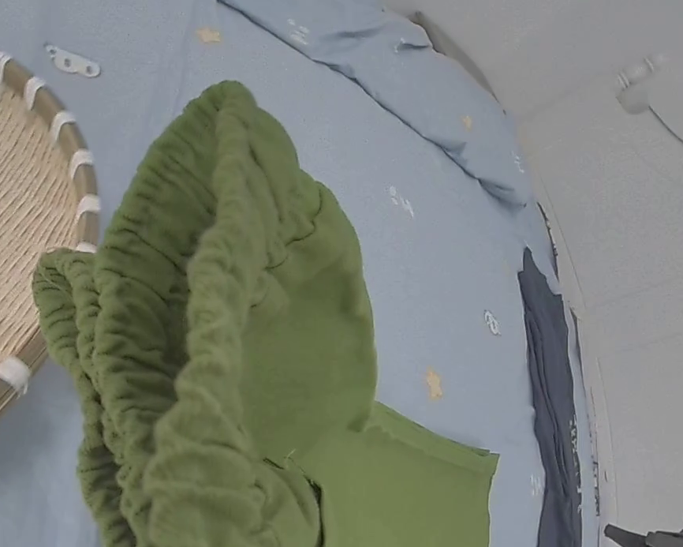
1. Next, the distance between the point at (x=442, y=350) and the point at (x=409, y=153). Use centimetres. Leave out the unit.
33.4
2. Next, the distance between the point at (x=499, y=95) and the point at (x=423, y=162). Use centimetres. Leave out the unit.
122.3
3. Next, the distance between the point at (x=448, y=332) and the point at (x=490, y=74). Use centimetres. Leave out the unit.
162.8
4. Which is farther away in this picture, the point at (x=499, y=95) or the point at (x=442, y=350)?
point at (x=499, y=95)
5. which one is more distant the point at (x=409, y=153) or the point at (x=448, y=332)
point at (x=409, y=153)
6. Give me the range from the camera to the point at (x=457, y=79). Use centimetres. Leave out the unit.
88.6
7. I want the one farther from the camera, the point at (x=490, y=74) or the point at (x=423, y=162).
point at (x=490, y=74)
